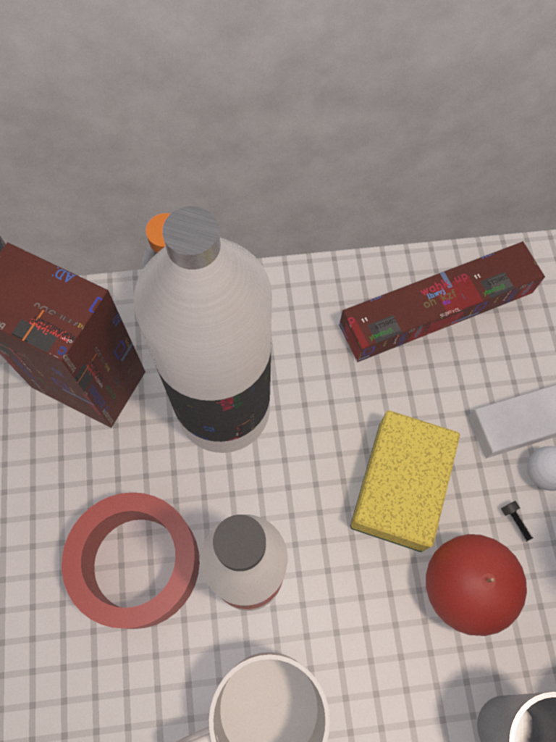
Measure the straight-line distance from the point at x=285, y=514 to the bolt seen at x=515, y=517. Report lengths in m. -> 0.204m
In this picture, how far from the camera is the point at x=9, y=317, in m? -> 0.505m
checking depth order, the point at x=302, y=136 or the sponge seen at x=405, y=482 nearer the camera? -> the sponge seen at x=405, y=482
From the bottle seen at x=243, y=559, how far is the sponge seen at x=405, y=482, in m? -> 0.246m
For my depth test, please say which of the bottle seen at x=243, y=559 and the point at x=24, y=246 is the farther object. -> the point at x=24, y=246
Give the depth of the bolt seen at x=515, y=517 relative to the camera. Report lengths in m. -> 0.623m
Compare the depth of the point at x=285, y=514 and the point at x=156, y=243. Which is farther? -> the point at x=285, y=514
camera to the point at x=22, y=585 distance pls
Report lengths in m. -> 0.606m
